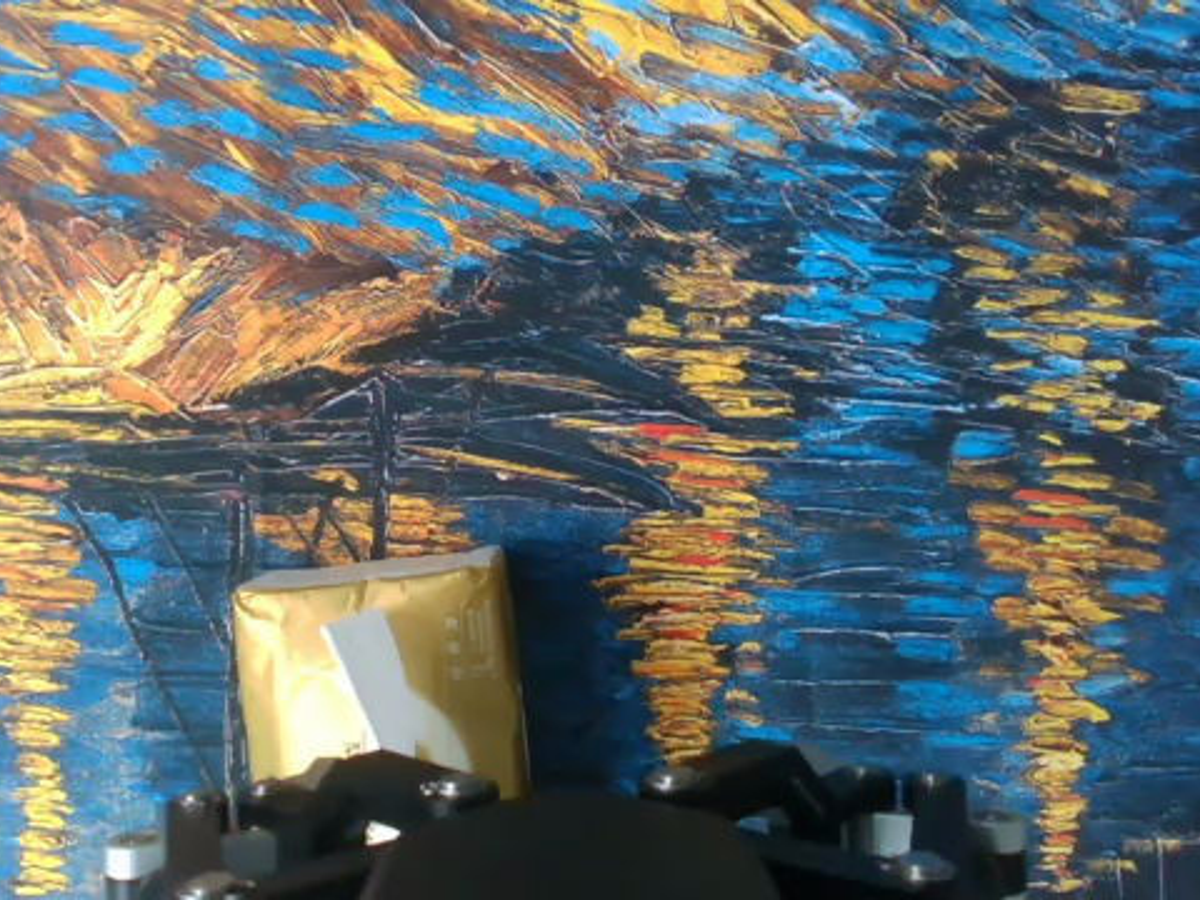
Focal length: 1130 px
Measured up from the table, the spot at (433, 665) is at 6.1 centimetres.
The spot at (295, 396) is 0.0 centimetres above the table.
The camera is 42.4 centimetres above the table.
